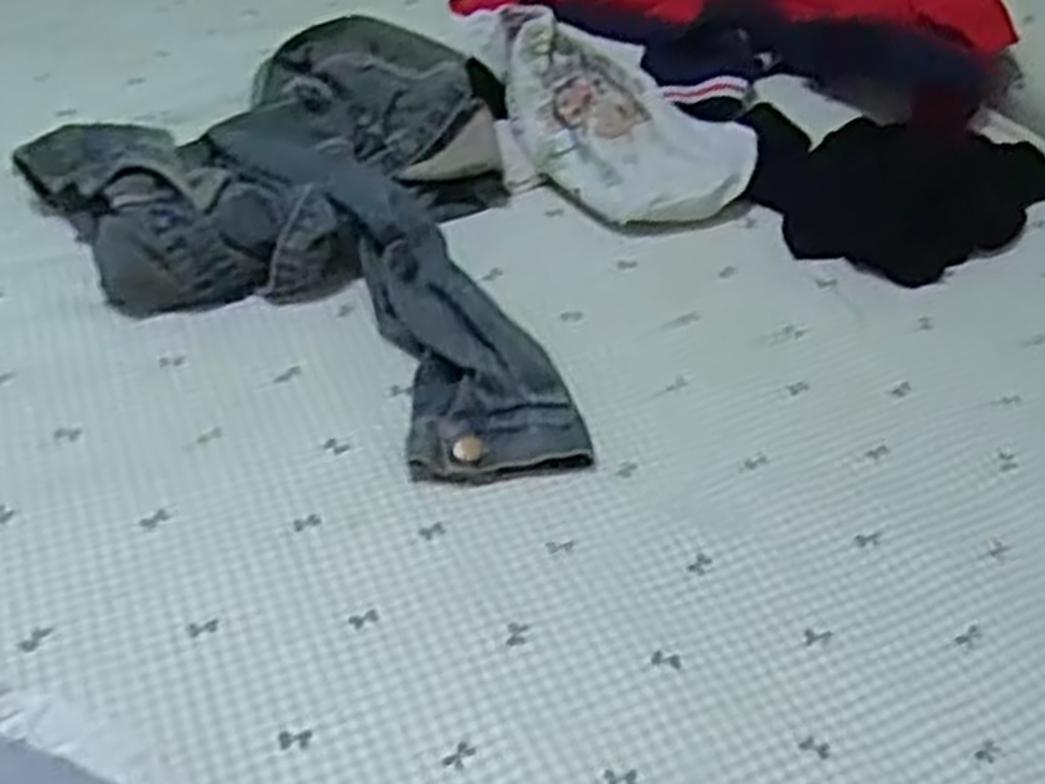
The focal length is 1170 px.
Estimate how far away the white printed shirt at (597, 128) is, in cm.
93.0
